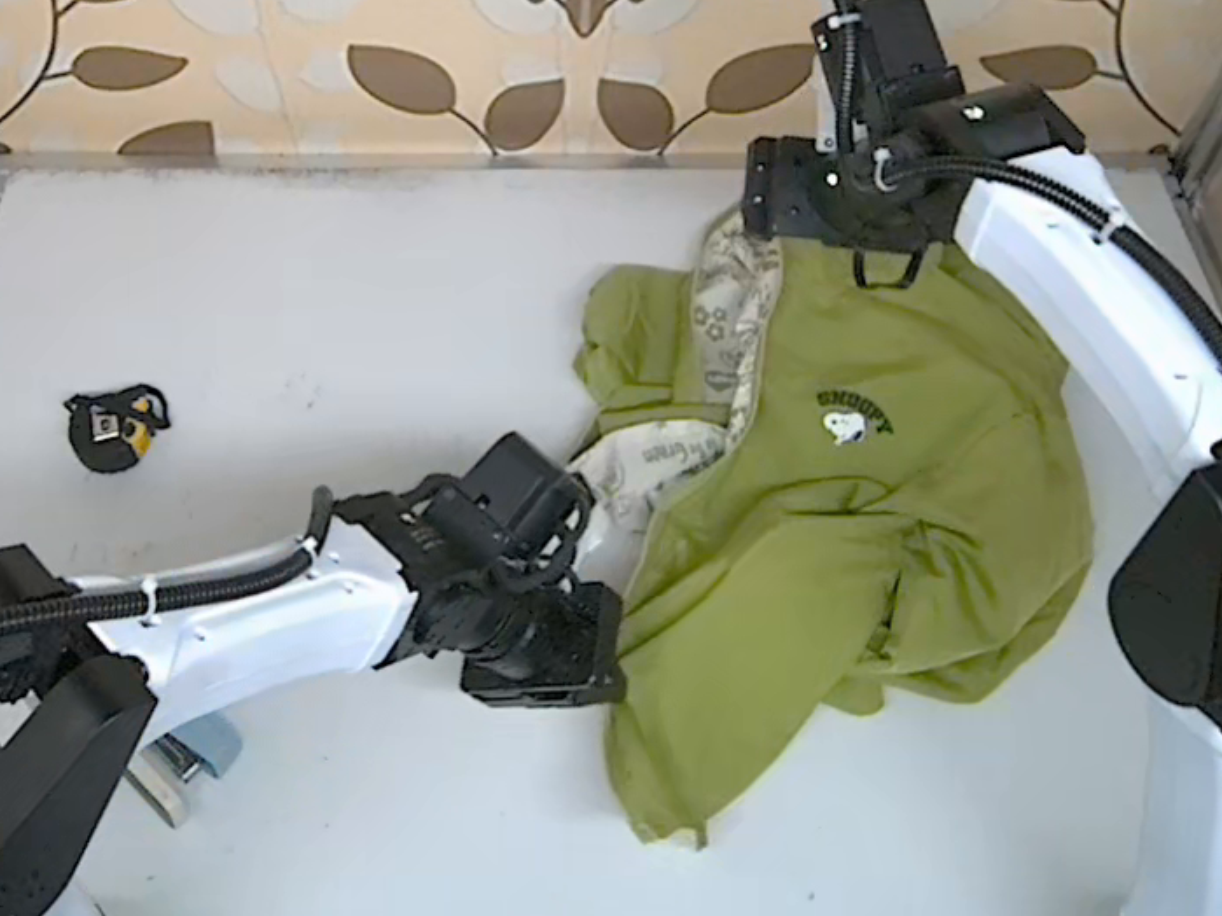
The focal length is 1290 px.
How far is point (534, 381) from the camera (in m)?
1.075
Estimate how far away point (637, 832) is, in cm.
76.0
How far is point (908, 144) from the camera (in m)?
0.655
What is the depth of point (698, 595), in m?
0.863
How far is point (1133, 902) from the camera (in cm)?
66.6
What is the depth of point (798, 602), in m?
0.889
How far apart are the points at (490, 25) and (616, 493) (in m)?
0.440
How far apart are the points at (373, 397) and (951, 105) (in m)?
0.549
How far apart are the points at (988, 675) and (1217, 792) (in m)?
0.320
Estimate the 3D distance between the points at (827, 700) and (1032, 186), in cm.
42.4
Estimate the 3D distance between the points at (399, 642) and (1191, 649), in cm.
35.4
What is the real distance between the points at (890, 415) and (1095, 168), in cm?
37.2
